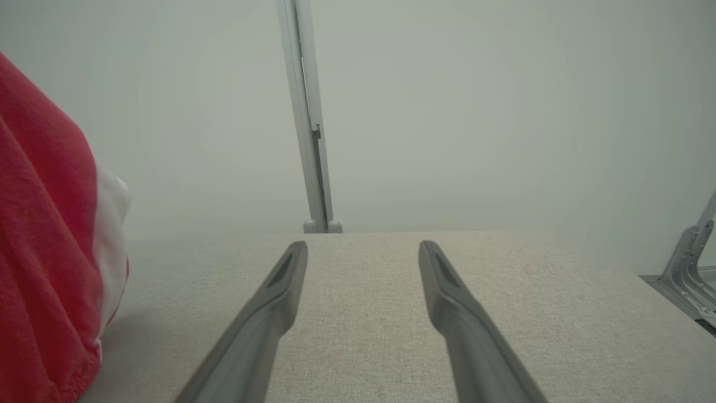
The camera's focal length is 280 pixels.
> For the log: distance between the spot at (x=406, y=300) and the spot at (x=294, y=132) (mm)?
554 millimetres.
> what's the real distance the spot at (x=429, y=381) to the spot at (x=307, y=173)
(Unit: mm)
628 millimetres.
> Nearer to camera: the spot at (x=113, y=341), or the spot at (x=429, y=381)?
The spot at (x=429, y=381).
> Which one is deeper in the image, the spot at (x=79, y=75) or the spot at (x=617, y=342)?
The spot at (x=79, y=75).
> Of the spot at (x=406, y=300) and the spot at (x=307, y=173), which sits deeper in the scene?
The spot at (x=307, y=173).
> what is distance between the spot at (x=617, y=342) and the spot at (x=113, y=341)
(Unit: mm)
487 millimetres.
